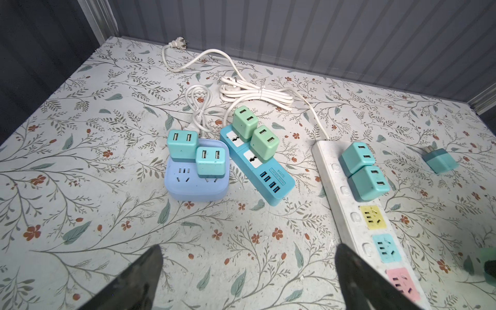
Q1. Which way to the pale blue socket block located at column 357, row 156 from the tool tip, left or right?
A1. I'd say right.

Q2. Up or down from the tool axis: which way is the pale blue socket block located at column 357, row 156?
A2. Shift down.

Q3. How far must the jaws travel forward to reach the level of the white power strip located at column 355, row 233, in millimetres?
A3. Looks like 120 mm.

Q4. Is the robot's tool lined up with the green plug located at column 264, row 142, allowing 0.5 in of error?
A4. No.

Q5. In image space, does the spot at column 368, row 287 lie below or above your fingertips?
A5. The spot at column 368, row 287 appears below the fingertips in the picture.

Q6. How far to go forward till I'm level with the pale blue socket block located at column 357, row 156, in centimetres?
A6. 18.8 cm from the fingertips.

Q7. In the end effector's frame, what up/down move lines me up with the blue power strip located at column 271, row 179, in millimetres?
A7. For the arm to point straight at the blue power strip located at column 271, row 179, its up/down shift in the gripper frame is 74 mm down.

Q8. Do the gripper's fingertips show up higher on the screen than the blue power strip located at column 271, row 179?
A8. No.

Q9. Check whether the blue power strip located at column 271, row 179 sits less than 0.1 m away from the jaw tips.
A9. No.

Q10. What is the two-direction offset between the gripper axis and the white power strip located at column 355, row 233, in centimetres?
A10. The gripper should go 16.3 cm to the right and 12.7 cm down.

